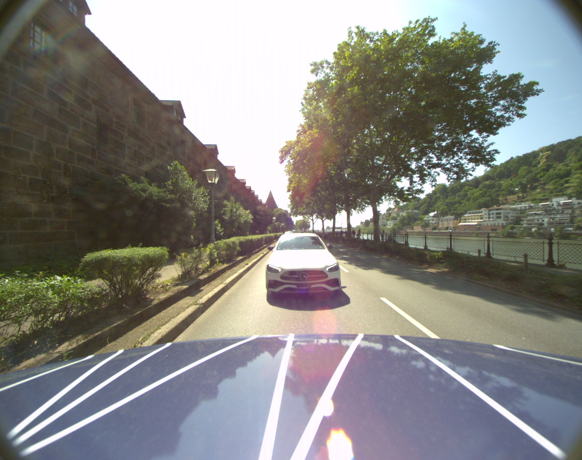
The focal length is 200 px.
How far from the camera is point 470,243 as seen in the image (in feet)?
38.2

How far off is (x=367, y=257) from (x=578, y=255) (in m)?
7.94

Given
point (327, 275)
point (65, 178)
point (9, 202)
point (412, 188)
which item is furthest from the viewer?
point (412, 188)

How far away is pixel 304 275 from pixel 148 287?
289 cm

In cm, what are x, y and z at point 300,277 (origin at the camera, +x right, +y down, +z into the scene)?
(19, 98, 440)

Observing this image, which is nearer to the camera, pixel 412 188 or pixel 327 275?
pixel 327 275

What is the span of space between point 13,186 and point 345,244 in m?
23.0

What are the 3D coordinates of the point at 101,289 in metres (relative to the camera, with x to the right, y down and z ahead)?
(-3.06, 0.92, 3.28)

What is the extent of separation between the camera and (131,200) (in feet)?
26.7

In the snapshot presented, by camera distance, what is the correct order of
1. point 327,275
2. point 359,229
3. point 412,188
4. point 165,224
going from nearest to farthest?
point 327,275 → point 165,224 → point 412,188 → point 359,229

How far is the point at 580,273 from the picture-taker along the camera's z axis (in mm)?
7367

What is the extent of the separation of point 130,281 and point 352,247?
18858 millimetres

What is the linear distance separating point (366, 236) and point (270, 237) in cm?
2012

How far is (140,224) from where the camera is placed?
856 centimetres

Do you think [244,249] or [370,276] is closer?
[370,276]

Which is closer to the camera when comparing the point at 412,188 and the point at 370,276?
the point at 370,276

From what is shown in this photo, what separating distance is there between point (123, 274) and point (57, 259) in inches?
217

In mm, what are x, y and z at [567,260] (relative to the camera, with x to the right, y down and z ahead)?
(10026, 1036, 7453)

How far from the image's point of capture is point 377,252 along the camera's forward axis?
14355mm

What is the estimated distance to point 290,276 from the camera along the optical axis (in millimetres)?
4431

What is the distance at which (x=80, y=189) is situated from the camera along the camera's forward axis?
24.7 feet

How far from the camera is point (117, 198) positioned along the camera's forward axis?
7649 mm

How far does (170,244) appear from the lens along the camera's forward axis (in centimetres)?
1065
